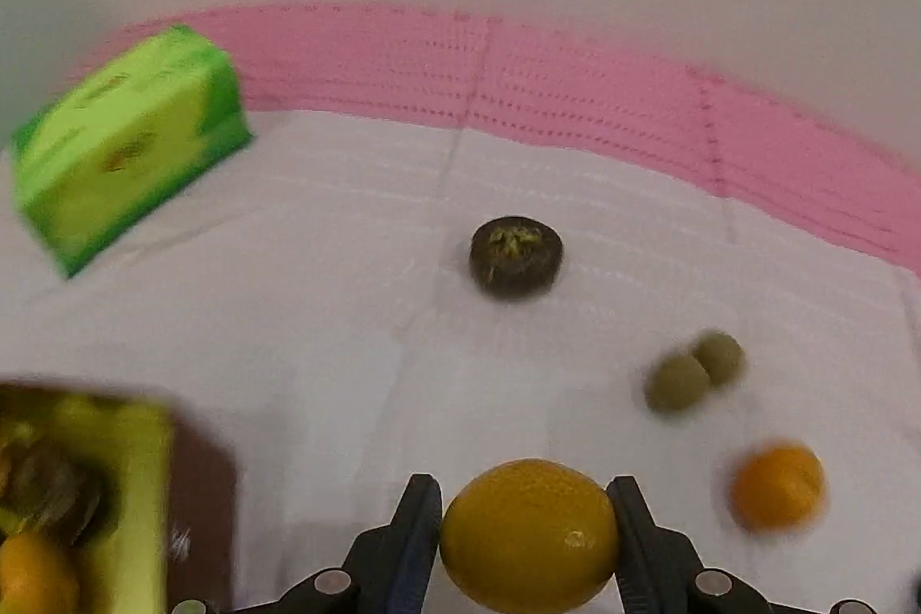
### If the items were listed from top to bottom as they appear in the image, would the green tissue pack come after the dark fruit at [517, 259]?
no

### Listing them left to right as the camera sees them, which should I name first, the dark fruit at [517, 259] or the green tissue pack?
the green tissue pack

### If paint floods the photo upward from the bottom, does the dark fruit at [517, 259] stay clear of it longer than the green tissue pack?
no

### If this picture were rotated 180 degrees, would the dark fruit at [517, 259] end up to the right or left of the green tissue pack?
left

